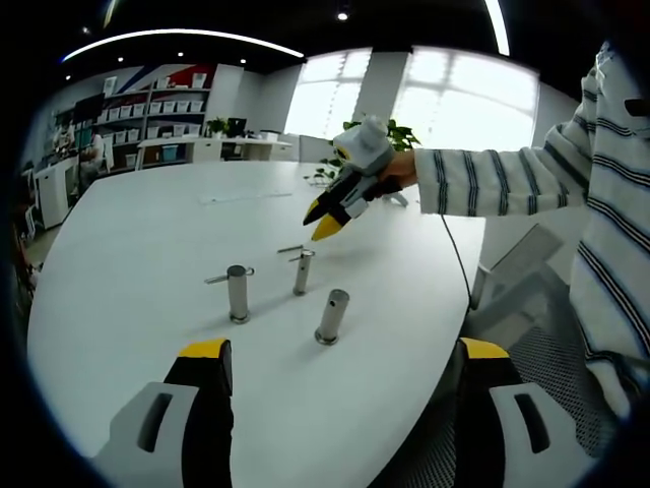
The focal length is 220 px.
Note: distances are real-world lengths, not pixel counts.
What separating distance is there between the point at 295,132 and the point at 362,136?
415.8 cm

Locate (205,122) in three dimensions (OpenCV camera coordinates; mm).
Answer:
(-3095, -2918, 3614)

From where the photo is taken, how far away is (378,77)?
2.284m

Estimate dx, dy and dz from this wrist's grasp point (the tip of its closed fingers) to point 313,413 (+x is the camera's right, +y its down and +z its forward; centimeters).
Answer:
(-2.6, 8.6, 3.1)

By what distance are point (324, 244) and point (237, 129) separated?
12.096 feet

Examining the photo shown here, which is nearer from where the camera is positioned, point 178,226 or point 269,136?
point 178,226

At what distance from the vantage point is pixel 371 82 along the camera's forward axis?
2.374 metres

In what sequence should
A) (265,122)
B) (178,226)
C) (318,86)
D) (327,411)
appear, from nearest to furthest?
1. (327,411)
2. (178,226)
3. (318,86)
4. (265,122)

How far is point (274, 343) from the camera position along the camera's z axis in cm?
20.3

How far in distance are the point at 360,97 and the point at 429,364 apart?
3.318 metres

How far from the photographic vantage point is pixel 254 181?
27.82 inches

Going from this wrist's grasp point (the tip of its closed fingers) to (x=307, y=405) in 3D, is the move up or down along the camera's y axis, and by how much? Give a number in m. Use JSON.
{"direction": "down", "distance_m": 0.081}

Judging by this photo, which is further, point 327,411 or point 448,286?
point 448,286

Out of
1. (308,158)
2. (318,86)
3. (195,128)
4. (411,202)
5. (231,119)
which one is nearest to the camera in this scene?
(411,202)

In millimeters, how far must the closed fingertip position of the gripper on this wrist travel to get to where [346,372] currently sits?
103

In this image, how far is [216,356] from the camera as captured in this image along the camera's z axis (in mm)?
79

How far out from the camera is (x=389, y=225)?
2.061ft

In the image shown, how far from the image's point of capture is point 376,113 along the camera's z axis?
2476mm

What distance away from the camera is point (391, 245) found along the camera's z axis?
1.632 feet

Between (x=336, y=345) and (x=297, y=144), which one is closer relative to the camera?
(x=336, y=345)

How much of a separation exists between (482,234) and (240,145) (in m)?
4.145

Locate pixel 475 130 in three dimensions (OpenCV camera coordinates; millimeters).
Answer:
(1552, -1337, 1796)

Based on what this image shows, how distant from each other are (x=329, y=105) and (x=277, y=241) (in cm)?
361.9

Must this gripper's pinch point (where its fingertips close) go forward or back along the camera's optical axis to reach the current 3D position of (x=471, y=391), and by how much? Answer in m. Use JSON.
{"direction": "back", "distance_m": 0.059}

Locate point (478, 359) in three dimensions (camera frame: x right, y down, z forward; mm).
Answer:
(64, 51, 73)

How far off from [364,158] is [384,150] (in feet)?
0.105

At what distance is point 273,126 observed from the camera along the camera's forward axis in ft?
13.406
